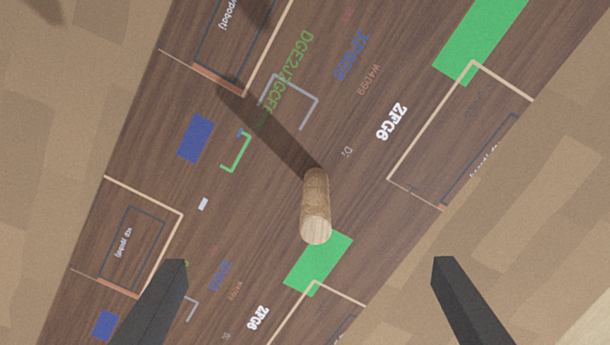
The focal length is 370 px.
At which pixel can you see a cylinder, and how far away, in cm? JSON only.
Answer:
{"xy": [315, 208], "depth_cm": 20.8}

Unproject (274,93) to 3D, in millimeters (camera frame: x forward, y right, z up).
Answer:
(252, -21, 54)

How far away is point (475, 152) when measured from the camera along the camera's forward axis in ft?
0.861

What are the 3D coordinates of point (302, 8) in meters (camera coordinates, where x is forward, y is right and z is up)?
(0.232, -0.002, 0.104)

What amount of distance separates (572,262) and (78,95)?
0.396 m

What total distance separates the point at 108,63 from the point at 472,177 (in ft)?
0.887

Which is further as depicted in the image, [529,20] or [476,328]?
[529,20]

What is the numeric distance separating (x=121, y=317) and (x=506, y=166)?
344mm

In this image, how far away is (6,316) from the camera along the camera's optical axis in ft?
1.099

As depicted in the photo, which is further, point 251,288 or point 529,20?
point 251,288

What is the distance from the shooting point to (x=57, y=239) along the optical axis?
303 millimetres

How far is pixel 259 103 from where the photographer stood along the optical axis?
255 mm

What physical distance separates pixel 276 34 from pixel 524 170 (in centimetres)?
20.1

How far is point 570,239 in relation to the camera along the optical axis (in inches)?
11.26

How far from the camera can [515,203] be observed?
277mm

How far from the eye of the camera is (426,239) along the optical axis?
29.1cm

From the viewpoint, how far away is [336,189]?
27.6 cm

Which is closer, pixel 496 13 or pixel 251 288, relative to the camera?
pixel 496 13
